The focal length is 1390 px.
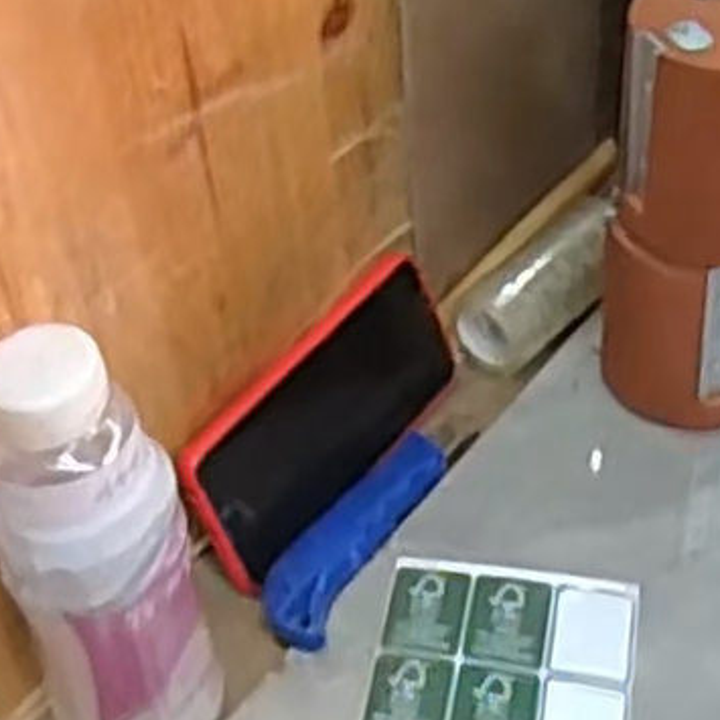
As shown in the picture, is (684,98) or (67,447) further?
(684,98)

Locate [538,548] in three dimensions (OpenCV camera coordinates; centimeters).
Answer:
(7.7, 8.1, 61.6)

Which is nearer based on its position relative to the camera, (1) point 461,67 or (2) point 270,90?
(2) point 270,90

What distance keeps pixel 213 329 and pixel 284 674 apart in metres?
0.143

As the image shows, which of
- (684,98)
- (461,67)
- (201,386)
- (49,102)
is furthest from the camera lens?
(461,67)

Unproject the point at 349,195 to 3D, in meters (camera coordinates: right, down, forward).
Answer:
(-0.005, -0.074, 0.621)

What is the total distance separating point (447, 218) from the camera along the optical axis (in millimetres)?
702

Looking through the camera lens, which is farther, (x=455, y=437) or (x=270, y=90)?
(x=455, y=437)

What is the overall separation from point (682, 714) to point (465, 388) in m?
0.207

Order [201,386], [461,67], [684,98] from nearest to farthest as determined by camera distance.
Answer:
1. [684,98]
2. [201,386]
3. [461,67]

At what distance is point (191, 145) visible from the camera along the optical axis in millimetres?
519

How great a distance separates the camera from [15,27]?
42.6 cm

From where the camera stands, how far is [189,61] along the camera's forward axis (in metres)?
0.498

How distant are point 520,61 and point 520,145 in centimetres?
5.1

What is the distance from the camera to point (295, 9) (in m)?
0.534

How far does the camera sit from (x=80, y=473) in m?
0.463

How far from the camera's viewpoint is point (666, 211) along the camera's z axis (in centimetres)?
57.5

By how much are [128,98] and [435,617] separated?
0.829 ft

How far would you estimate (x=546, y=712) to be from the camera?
1.828 ft

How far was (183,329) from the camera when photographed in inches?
22.07

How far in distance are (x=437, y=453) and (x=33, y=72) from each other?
0.949ft

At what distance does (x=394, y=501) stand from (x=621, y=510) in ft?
0.330

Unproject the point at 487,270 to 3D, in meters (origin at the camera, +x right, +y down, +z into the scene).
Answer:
(0.067, -0.047, 0.727)
